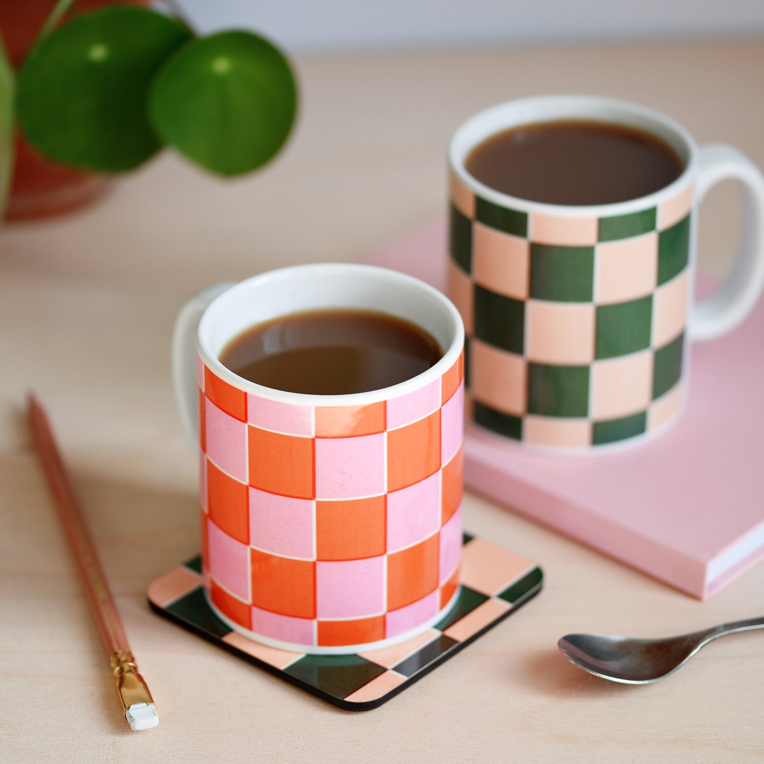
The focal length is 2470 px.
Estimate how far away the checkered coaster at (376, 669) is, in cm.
79.7
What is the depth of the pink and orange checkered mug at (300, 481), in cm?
77.3
